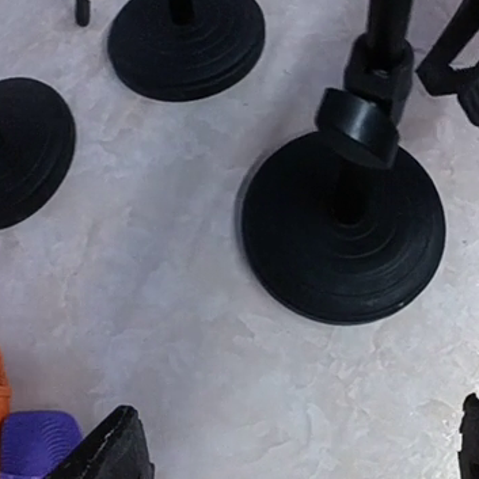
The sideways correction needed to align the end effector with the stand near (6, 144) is 19 cm left.
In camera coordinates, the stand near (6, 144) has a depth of 26 cm.
